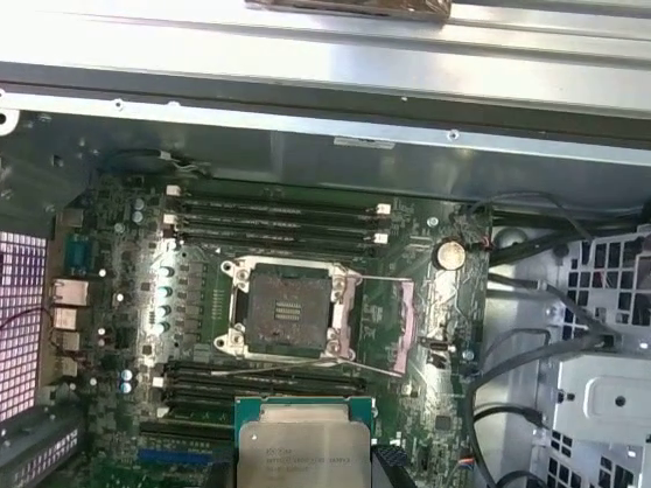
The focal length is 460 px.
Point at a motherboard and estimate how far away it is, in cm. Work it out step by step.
Location: (235, 288)
Endpoints: (57, 332), (477, 358)
Apparent size = sqrt((477 - 57)^2 + (358 - 332)^2) = 421 px
Actual size: about 30.5 cm
Distance = focal length * actual size / apparent size = 460 * 30.5 / 421 = 33.3 cm
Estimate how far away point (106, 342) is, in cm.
34.1
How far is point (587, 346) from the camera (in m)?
0.266
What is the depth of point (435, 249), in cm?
33.9
